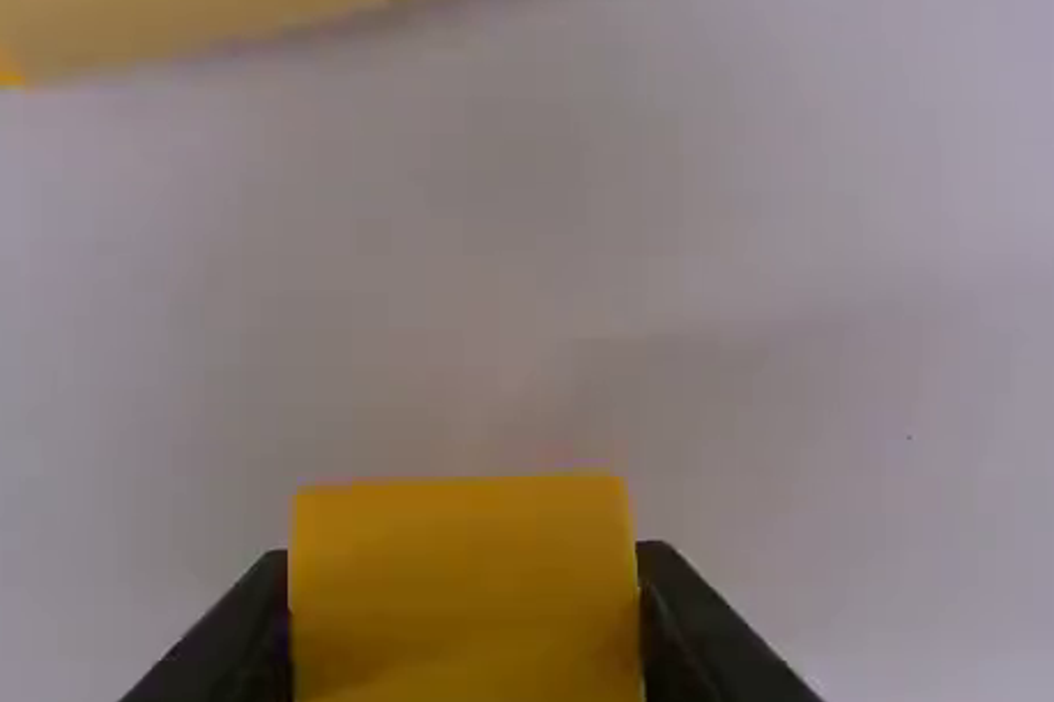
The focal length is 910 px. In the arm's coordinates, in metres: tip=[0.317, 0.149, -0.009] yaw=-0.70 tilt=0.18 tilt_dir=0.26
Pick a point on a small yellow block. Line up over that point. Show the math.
Small yellow block: pixel (463, 604)
Spot straight below the gripper: (472, 597)
Offset right in the picture ≈ -0.002 m
Offset up in the picture ≈ 0.007 m
Picture right, in the arm's axes = (cos(yaw), sin(yaw)) = (cos(-0.70), sin(-0.70)) = (0.765, -0.644)
Picture up, in the arm's axes = (-sin(yaw), cos(yaw)) = (0.644, 0.765)
Move = offset right × picture right + offset up × picture up = -0.002 × (0.765, -0.644) + 0.007 × (0.644, 0.765) = (0.003, 0.007) m
Goal = tip + move = (0.317, 0.149) + (0.003, 0.007) = (0.320, 0.156) m
Length of the move = √(0.003² + 0.007²) = 0.008 m
Already lined up (within 0.02 m)? 0.008 < 0.02, so yes
